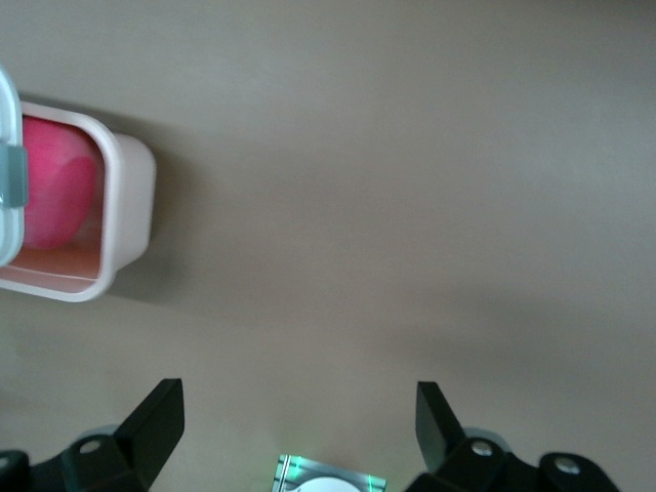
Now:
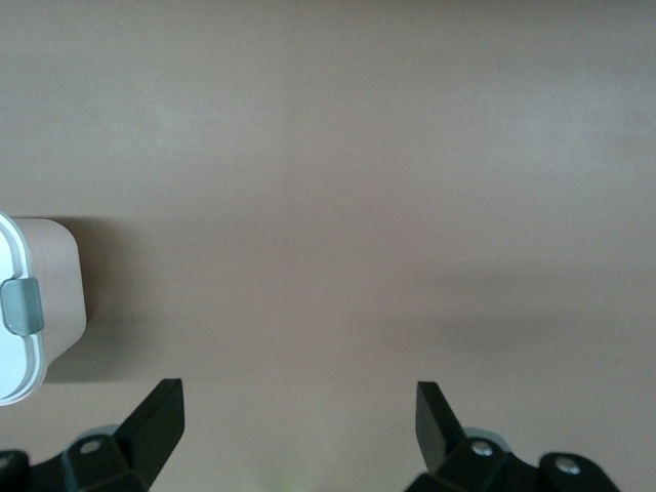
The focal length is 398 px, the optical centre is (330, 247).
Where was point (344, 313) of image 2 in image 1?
[394, 290]
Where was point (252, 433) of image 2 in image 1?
[278, 383]
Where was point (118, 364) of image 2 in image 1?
[167, 290]
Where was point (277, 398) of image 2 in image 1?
[309, 356]
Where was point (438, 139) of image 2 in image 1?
[531, 139]
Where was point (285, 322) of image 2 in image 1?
[335, 286]
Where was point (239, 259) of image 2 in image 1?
[304, 215]
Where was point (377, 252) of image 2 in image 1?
[441, 238]
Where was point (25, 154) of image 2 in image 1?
[123, 69]
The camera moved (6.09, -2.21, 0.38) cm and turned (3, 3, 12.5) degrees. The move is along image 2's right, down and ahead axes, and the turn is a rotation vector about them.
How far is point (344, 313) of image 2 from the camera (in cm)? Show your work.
Same point in image 1: (394, 290)
Lens distortion: small
With the camera's turn undone = (394, 290) rotated by (-3, -3, -12.5) degrees = (383, 298)
Disparity in x = 383 - 344 = 39 px
Pixels from centre = 383 - 330 = 53 px
Depth = (focal length · move right - pixels from centre · move ahead) / disparity = (398 · 6.09 - 53 · 0.38) / 39 = (2423.82 - 20.14) / 39 = 2403.68 / 39 = 61.6 cm
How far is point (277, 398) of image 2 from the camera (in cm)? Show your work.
Same point in image 1: (309, 356)
Lens distortion: small
With the camera's turn undone = (309, 356) rotated by (-3, -3, -12.5) degrees = (315, 383)
Disparity in x = 315 - 277 = 38 px
Pixels from centre = 315 - 330 = -15 px
Depth = (focal length · move right - pixels from centre · move ahead) / disparity = (398 · 6.09 - (-15) · 0.38) / 38 = (2423.82 - (-5.7)) / 38 = 2429.52 / 38 = 63.9 cm
